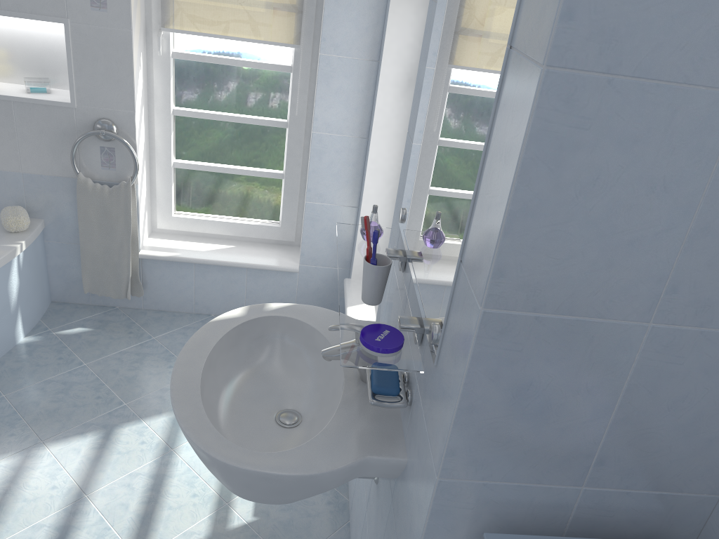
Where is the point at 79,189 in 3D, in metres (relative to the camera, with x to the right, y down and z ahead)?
(-1.24, -0.35, 2.76)

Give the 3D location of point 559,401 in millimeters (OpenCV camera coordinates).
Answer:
(310, 204, 966)

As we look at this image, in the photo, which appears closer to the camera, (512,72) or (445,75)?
(512,72)

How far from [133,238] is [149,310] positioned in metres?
0.41

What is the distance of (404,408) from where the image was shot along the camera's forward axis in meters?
1.37

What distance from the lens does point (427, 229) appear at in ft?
4.19

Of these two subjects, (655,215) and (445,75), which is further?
(445,75)

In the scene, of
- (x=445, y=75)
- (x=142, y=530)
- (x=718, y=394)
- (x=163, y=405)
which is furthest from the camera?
(x=163, y=405)

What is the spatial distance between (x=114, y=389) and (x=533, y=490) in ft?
6.62

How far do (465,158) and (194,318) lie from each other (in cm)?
237

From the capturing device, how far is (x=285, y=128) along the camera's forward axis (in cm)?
294

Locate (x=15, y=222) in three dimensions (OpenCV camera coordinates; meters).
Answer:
(-1.49, -0.20, 2.70)

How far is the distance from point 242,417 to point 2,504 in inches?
43.6

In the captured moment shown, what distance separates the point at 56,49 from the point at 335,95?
124cm

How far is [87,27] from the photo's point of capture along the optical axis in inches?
98.7

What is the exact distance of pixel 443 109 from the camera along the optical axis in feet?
4.03

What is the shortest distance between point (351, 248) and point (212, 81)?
5.46ft

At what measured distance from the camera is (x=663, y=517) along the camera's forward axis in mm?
1104

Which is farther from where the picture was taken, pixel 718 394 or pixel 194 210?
pixel 194 210

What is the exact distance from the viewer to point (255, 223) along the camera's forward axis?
3.15m

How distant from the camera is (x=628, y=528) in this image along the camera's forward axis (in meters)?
1.11

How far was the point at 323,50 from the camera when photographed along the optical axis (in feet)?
8.49

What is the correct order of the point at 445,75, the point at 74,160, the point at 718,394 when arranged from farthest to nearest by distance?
the point at 74,160 → the point at 445,75 → the point at 718,394
